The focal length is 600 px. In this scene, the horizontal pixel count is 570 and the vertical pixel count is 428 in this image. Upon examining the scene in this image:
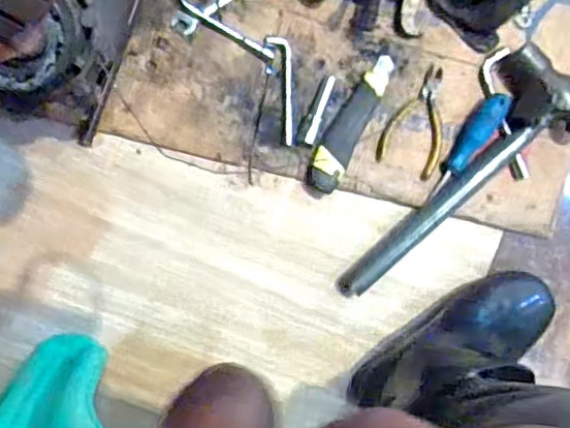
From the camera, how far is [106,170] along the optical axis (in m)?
0.645

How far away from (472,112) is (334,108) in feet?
0.507

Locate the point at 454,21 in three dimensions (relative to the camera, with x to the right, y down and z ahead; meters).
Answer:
(0.185, -0.210, 0.655)

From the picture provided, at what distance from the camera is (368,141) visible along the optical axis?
67.2 cm

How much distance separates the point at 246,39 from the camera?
64.6 cm

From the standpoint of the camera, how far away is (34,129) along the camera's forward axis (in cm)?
62.7

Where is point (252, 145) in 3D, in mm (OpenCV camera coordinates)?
(-35, -75, 652)

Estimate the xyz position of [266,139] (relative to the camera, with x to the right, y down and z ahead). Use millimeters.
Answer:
(-20, -81, 651)

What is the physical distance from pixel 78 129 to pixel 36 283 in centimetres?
16.9

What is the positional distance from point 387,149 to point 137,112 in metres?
0.275

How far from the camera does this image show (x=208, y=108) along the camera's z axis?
0.647 m

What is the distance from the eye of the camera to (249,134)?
65.1 cm

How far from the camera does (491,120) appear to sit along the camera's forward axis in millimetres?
645

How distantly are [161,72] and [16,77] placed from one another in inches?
7.71

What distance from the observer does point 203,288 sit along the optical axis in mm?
661

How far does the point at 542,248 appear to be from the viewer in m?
0.709

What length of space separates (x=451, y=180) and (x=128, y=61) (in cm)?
37.3

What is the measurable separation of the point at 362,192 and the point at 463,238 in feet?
0.438
